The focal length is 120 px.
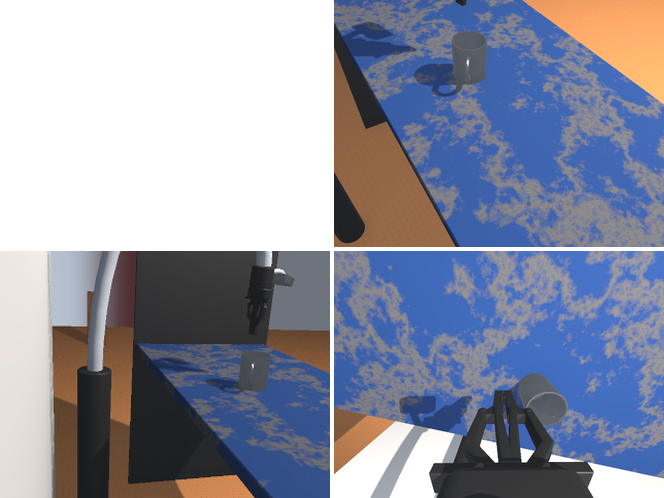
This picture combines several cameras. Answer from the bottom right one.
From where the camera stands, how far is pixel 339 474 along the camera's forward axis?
42.4 cm

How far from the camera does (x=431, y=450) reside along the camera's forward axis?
581 mm

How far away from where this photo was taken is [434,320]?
0.793 ft

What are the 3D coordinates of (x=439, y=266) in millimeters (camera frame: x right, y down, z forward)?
(-107, -194, 210)

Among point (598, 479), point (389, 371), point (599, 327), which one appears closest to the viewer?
point (599, 327)

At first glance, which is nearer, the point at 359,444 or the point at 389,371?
the point at 389,371

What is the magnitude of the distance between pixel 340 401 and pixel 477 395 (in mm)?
372

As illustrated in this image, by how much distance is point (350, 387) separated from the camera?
0.300 meters

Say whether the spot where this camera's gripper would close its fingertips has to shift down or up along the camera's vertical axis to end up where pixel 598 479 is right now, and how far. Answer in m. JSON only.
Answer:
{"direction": "down", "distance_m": 0.581}

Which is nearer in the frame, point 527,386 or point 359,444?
point 527,386

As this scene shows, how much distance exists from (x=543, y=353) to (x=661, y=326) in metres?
0.240

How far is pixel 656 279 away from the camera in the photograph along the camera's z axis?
21.1cm

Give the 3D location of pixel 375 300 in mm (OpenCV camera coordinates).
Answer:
(-244, -146, 231)

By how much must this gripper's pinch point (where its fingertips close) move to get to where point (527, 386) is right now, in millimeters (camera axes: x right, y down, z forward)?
(52, -2, 82)

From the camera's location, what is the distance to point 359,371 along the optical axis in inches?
11.17

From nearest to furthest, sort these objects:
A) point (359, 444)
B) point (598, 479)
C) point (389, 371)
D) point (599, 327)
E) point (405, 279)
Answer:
point (405, 279)
point (599, 327)
point (389, 371)
point (598, 479)
point (359, 444)

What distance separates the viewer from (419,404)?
1.036 feet

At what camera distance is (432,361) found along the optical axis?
272mm

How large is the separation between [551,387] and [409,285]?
328 mm

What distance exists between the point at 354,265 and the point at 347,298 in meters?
0.064

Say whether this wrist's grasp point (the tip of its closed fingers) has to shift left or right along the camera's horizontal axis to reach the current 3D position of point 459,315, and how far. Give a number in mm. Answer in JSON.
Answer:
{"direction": "left", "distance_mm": 86}

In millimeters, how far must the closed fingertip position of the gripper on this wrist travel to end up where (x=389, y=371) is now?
301

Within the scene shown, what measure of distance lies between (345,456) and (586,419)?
231.8cm

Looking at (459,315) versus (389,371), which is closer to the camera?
(459,315)

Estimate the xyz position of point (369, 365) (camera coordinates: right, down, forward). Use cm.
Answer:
(-30.8, -2.1, 27.9)

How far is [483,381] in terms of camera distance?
28.8cm

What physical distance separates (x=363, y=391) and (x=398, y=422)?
48.0 cm
